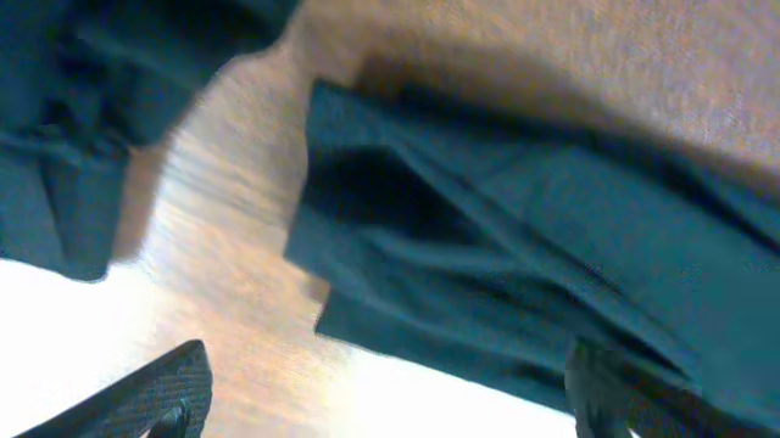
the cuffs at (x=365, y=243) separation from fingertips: 7.2cm
